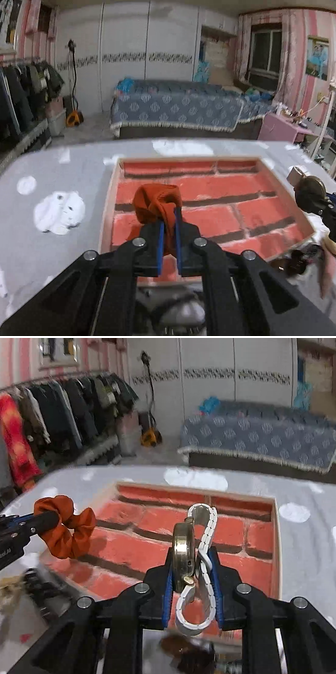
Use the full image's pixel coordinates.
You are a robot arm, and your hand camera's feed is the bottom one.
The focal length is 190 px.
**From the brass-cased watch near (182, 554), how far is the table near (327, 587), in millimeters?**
approx. 216 millimeters

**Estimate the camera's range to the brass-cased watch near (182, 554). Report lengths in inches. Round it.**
approx. 4 inches

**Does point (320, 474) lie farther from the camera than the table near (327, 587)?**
yes

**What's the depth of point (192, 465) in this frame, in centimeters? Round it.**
approx. 145 centimeters

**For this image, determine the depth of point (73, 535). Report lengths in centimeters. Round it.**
approx. 21 centimeters

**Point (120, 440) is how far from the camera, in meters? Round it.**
approx. 2.68 meters

